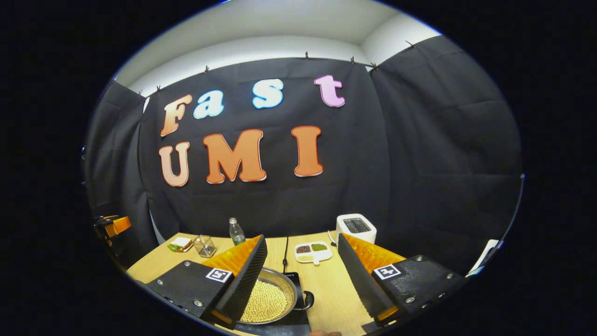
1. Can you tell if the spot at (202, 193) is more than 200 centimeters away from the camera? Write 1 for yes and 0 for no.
0
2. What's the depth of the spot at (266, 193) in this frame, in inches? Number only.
31.4
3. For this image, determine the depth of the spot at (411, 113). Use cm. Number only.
65.1
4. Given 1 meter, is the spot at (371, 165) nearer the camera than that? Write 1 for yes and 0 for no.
1
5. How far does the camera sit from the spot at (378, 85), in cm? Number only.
82.7
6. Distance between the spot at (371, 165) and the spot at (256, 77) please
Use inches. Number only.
38.2
